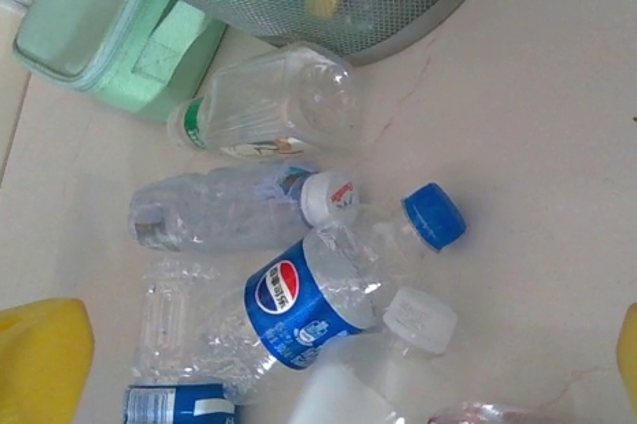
<question>How much do the fingers need to go left or right to get in line with the white cap seen at 419,316?</question>
<answer>1.1 inches right.</answer>
<question>How much do the fingers need to go left or right to get in line with the blue cap seen at 434,214?</question>
<answer>1.5 inches right.</answer>
<question>How much more must the gripper move forward for its fingers to be level with the blue cap seen at 434,214?</question>
<answer>5.6 inches.</answer>
<question>In the direction the gripper is pointing, how far off is the white cap seen at 419,316?</question>
<answer>4.1 inches.</answer>
